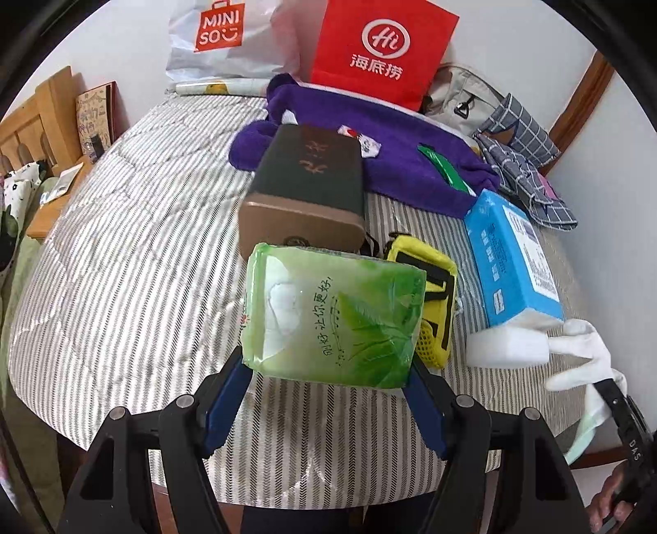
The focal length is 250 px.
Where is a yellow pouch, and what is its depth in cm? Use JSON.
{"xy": [405, 249], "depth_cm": 20.6}
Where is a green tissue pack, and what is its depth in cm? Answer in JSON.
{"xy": [329, 318], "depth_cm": 9.2}
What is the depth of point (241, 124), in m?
0.288
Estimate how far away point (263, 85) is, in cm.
31.8
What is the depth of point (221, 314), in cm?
16.8
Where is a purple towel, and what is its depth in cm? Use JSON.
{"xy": [400, 173], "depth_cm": 23.8}
